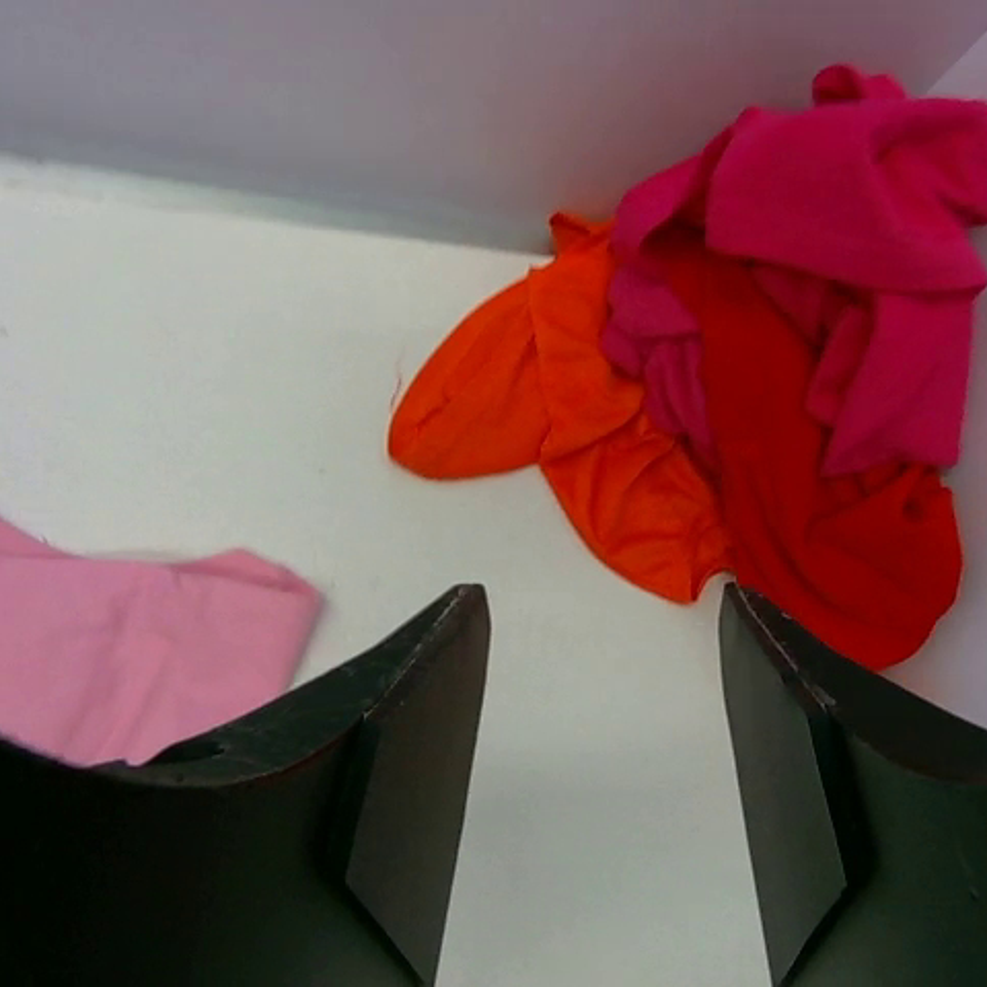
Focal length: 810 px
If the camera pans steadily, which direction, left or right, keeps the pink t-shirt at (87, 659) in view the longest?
Left.

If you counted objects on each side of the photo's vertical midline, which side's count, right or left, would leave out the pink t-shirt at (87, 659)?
Right.

